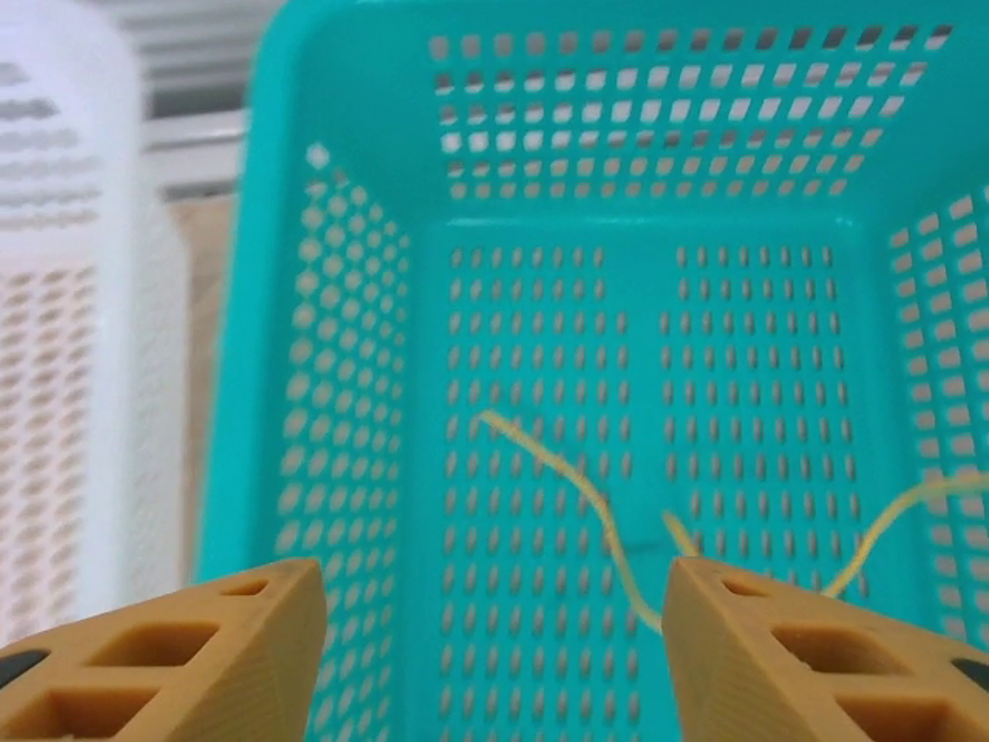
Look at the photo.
Toward which side of the frame must the white basket seen at (73,93) be moved to get to the teal basket seen at (677,235)? Say left or right. Answer: right
down or up in the image to keep the gripper away from the white basket seen at (73,93)? Answer: down
Ignoring left and right, is the teal basket seen at (677,235) up or down from the white basket seen at (73,93) in the picture? Answer: down
Would advancing the gripper 12 cm along its pointing direction carry the fingertips beyond the point level with the white basket seen at (73,93)? Answer: no
Would going 36 cm forward take the gripper's fingertips beyond the teal basket seen at (677,235)? Answer: yes
